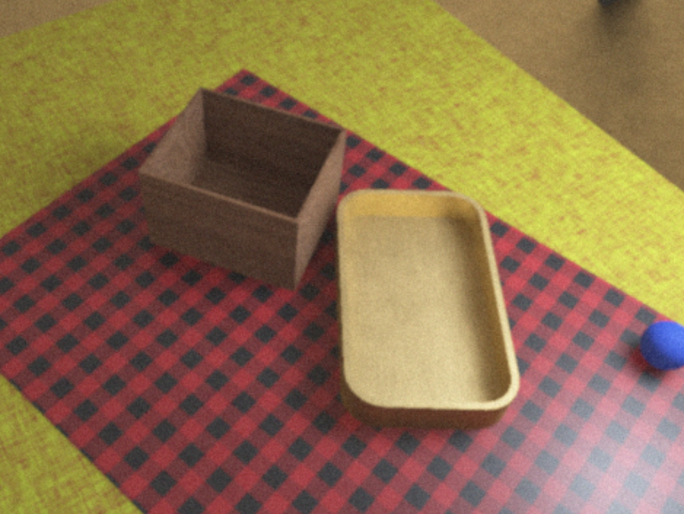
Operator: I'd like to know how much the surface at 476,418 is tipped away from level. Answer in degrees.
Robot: 90 deg.
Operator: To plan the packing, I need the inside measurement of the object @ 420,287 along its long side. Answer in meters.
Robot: 0.207 m.
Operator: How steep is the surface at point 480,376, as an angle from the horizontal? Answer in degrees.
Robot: 0 deg.
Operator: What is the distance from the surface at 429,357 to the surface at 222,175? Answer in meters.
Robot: 0.270 m.
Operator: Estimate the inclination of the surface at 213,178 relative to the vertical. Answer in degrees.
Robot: 90 deg.
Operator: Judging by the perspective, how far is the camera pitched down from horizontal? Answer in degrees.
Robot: 52 deg.
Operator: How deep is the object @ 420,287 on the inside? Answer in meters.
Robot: 0.030 m.
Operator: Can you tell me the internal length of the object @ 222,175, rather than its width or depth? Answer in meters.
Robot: 0.136 m.
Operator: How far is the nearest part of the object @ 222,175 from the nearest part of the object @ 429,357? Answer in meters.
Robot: 0.010 m.
